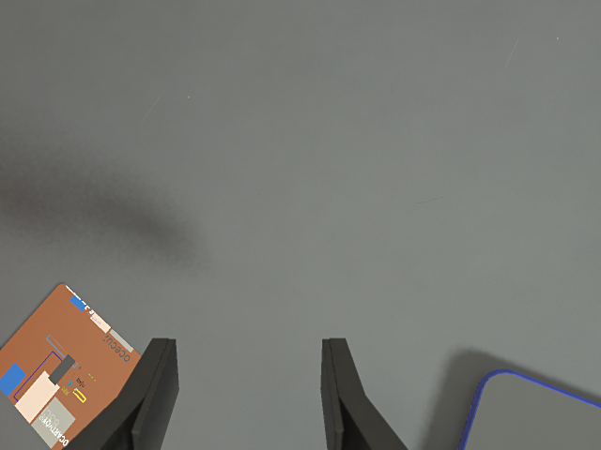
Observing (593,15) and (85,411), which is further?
(593,15)

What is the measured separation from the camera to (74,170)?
28.3 centimetres

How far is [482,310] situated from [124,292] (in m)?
0.167

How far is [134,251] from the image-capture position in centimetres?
25.4

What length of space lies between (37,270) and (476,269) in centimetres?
21.8

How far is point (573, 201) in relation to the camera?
8.65 inches

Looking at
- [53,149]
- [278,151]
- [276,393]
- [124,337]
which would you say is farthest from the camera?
[53,149]

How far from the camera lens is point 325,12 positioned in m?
0.293

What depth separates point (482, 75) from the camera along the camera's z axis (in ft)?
0.835

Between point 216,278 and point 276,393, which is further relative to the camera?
point 216,278

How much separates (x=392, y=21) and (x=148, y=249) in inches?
7.18

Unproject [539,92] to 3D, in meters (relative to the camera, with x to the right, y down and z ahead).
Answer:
(0.117, -0.065, 0.244)

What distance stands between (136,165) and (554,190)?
211mm

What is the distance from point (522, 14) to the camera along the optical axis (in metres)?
0.264

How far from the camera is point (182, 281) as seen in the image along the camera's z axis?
0.793ft

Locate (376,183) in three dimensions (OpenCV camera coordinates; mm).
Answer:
(37, -20, 242)

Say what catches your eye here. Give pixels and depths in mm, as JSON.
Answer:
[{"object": "card", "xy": [64, 367], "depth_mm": 235}]

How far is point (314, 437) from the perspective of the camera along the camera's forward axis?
202 mm
